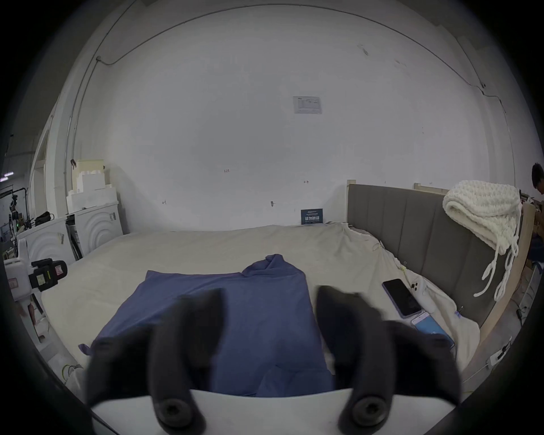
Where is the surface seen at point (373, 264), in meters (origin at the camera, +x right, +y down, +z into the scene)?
(0.399, 0.183, 0.540)

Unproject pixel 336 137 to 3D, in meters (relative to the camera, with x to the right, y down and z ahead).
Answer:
(0.509, -0.641, 1.112)

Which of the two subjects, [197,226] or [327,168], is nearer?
[327,168]

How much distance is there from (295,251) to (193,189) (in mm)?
975

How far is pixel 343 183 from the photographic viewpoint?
46.97 inches

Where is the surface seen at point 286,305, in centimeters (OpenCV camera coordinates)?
(4.2, 24.9, 41.7)

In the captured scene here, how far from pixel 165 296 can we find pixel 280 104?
4.561 ft

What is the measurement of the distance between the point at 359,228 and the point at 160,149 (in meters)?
1.721

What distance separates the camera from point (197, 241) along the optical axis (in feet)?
3.173

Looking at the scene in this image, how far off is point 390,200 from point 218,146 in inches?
47.31

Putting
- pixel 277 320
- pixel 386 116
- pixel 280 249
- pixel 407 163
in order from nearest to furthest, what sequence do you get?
pixel 277 320, pixel 280 249, pixel 386 116, pixel 407 163

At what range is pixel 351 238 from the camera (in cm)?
81.6

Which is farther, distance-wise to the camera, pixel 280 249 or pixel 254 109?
pixel 254 109

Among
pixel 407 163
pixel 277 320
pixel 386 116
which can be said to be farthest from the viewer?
pixel 407 163

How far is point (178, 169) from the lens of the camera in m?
1.188

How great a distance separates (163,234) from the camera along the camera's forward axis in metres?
1.147

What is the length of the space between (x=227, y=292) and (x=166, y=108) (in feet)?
5.297

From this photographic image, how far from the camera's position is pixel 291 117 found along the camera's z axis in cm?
108.8

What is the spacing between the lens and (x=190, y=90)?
1013 mm

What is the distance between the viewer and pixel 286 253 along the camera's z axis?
0.749m

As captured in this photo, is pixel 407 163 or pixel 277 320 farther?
pixel 407 163

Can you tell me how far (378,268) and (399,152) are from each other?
125.6 cm

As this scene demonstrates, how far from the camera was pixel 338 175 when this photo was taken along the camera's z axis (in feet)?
3.872
